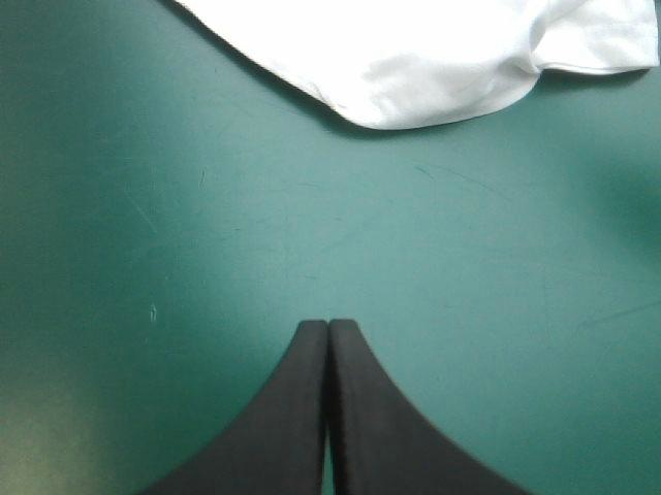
Prompt: What is the distance between the camera and the surface at column 155, row 366?
1) 45.1 cm
2) 15.8 cm
3) 31.8 cm
4) 22.4 cm
Response: 4)

Prompt: Compute the depth of the surface at column 139, row 58 in camera coordinates.
1) 107.5 cm
2) 26.4 cm
3) 53.3 cm
4) 13.1 cm
Response: 2)

Prompt: Estimate the distance that separates the surface at column 166, row 71 and the surface at column 139, row 58.
Response: 1.5 cm.

Prompt: What's the distance between the surface at column 258, row 287 and the surface at column 427, row 41?
1) 16.0 cm
2) 23.8 cm
3) 35.5 cm
Response: 1)

Prompt: Compute the depth of the surface at column 427, row 41 in camera coordinates.
1) 18.6 cm
2) 27.8 cm
Response: 2)

Prompt: Compute the depth of the surface at column 258, row 287 in camera coordinates.
1) 23.9 cm
2) 11.5 cm
3) 103.3 cm
4) 49.7 cm
Response: 1)

Prompt: Along the viewing direction, how far away is the surface at column 166, row 71?
1) 26.4 cm
2) 42.3 cm
3) 68.0 cm
Response: 1)

Prompt: I'd like the distance from the camera to the surface at column 298, row 249.
1) 24.6 cm
2) 6.3 cm
3) 12.5 cm
4) 3.2 cm
Response: 1)

